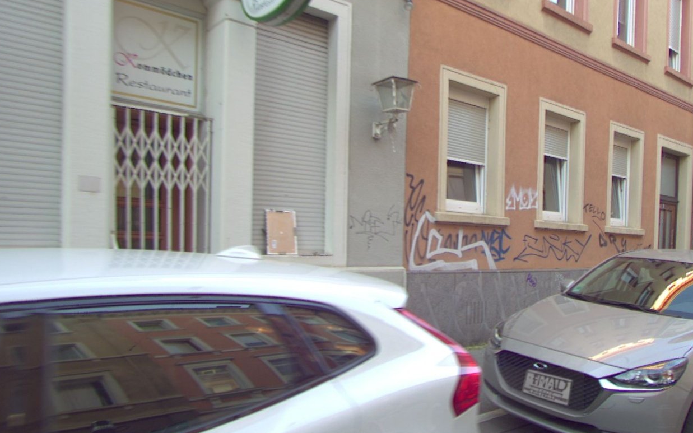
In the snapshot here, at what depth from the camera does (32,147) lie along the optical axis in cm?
468

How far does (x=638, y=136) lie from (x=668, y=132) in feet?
3.80

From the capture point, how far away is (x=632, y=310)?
163 inches

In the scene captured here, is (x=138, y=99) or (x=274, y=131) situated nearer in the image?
(x=138, y=99)

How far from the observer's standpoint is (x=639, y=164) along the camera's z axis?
11.0 metres

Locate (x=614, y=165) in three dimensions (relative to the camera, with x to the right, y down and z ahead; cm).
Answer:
(492, -90, 1001)

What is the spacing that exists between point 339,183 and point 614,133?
634cm

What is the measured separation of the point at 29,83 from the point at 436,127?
14.7 ft

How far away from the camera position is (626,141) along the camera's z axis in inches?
425

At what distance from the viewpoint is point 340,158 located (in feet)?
20.6

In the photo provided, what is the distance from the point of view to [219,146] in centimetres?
557

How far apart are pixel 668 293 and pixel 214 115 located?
4.91 m

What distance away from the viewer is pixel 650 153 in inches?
427

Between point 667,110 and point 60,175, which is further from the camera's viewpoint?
point 667,110

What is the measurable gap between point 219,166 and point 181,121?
1.03 meters

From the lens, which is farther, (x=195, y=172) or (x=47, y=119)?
(x=195, y=172)

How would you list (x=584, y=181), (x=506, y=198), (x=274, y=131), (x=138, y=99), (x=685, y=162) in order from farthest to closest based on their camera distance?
1. (x=685, y=162)
2. (x=584, y=181)
3. (x=506, y=198)
4. (x=274, y=131)
5. (x=138, y=99)

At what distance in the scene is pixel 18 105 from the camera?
15.2 feet

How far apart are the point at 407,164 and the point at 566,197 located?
4.05 meters

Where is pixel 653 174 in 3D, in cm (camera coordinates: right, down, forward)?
(623, -82, 1098)

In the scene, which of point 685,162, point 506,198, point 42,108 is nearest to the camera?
point 42,108

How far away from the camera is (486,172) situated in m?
8.11

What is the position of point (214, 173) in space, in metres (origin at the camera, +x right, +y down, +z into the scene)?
(-1.30, -0.40, 5.62)
